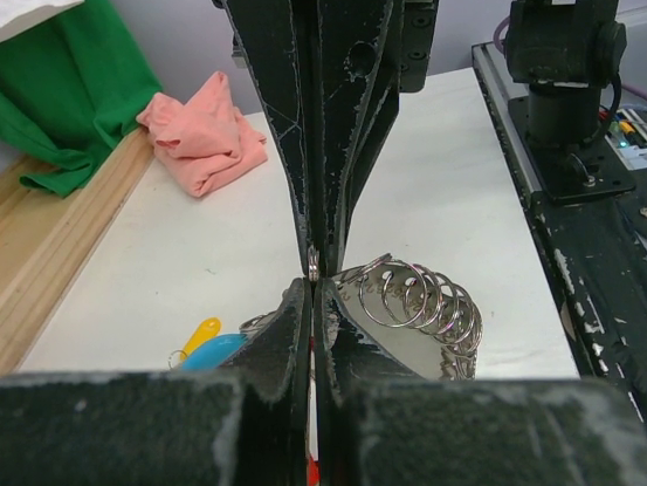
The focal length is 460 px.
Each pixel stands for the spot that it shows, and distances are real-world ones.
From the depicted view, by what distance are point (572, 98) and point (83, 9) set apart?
0.624 m

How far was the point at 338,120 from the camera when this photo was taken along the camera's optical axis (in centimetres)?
13.2

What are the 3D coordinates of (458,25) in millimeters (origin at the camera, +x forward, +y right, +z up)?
(682, 205, 332)

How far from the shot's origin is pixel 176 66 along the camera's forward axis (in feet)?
2.433

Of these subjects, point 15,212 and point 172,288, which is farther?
point 15,212

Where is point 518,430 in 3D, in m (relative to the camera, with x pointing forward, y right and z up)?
(0.031, 0.013, -0.013)

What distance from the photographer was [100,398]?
33 millimetres

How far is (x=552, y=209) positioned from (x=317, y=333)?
365 millimetres

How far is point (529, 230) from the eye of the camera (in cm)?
39.9

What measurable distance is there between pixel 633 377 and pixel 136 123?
67.1 cm

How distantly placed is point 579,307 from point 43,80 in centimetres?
71.4

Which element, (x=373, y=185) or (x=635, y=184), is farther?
(x=373, y=185)

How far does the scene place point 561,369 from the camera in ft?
0.972

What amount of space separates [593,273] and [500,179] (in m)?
0.143

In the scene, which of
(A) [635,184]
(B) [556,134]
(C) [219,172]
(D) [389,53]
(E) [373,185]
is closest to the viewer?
(D) [389,53]

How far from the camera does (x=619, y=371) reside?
284 millimetres

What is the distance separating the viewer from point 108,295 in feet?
1.577

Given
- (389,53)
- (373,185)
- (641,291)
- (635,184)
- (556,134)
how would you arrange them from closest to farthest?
(389,53) < (641,291) < (635,184) < (556,134) < (373,185)

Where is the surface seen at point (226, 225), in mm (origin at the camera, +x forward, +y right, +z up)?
(518, -110, 20)

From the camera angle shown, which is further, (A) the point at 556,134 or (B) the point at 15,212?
(B) the point at 15,212

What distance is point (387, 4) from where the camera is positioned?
10.9cm

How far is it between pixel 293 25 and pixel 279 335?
0.078 metres

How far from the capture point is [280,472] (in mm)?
56
